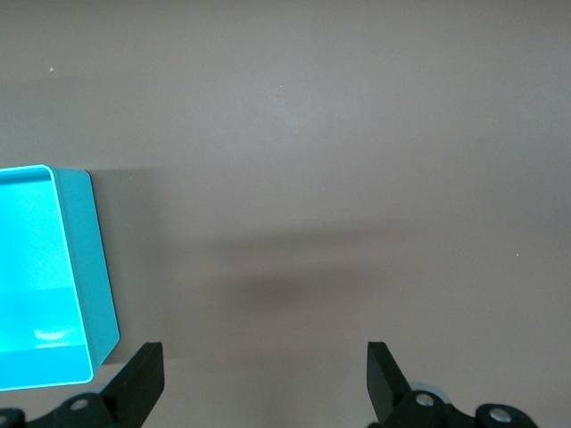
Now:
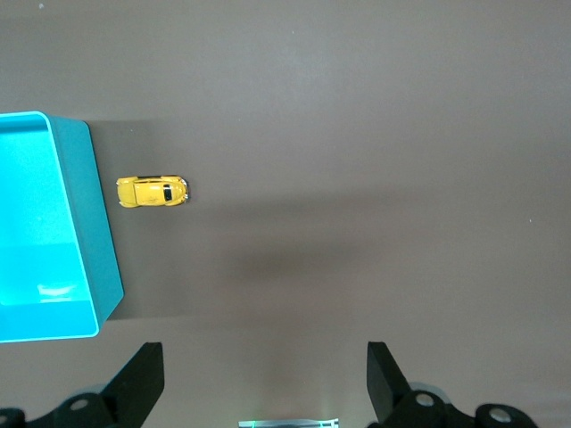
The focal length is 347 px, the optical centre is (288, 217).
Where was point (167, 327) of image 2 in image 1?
hidden
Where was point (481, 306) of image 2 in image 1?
[476, 340]
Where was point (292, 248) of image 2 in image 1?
[285, 287]
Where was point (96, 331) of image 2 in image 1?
[91, 376]
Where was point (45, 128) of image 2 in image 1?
[48, 178]
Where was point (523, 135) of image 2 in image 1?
[501, 173]
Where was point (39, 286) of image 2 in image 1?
[36, 331]
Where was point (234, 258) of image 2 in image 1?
[229, 298]
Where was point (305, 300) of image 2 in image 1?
[300, 338]
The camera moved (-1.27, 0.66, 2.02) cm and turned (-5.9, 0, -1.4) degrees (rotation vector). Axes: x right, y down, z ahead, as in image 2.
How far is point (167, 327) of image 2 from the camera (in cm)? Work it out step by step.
Same point in image 1: hidden, so can't triangulate
Estimated depth ≈ 61.9 cm
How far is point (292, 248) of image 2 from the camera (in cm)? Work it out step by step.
Same point in image 1: (285, 287)
Lens distortion: small
With the camera's turn undone = (285, 287) rotated by (5.9, 0, 1.4) degrees = (284, 250)
Shift in x = 284 − 292 = -8 px, too small to triangulate
Estimated depth ≈ 57.6 cm
